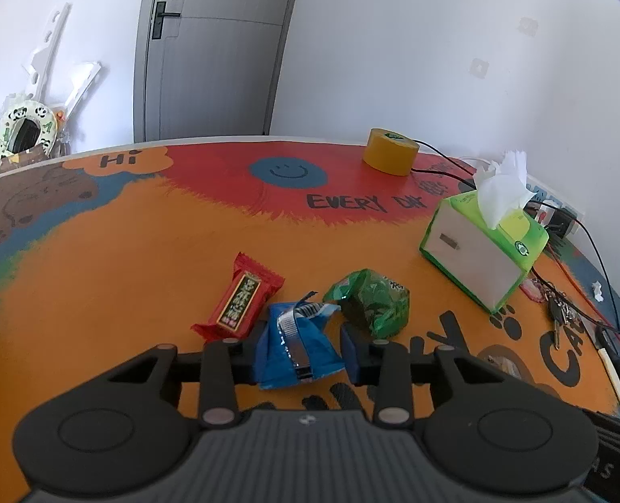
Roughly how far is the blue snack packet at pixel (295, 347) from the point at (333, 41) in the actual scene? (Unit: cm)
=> Best guess: 136.9 cm.
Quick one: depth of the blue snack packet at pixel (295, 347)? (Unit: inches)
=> Looks like 5.3 in.
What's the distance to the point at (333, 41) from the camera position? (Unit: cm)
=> Looks like 108.6 cm.
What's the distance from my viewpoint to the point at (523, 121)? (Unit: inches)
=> About 20.5 in.
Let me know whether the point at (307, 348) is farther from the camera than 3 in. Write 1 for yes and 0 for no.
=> 1
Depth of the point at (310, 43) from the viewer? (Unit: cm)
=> Estimated at 125.5 cm.
